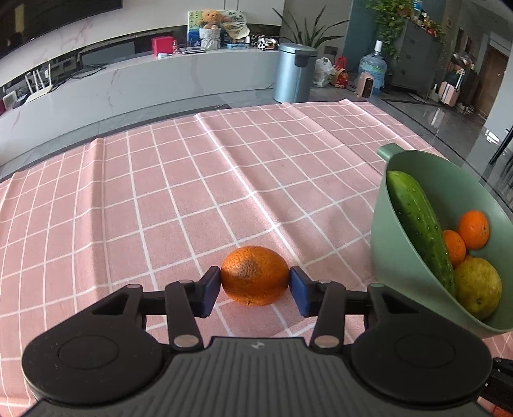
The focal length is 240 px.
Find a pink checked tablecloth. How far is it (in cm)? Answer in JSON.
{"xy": [192, 199], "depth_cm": 23.8}
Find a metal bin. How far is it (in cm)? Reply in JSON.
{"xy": [293, 72], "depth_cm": 124.3}
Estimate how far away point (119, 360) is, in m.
0.046
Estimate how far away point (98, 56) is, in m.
1.051
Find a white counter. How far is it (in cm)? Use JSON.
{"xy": [144, 83], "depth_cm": 115.9}
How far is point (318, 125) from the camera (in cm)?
36.8
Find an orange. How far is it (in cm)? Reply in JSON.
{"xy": [255, 275], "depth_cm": 13.9}
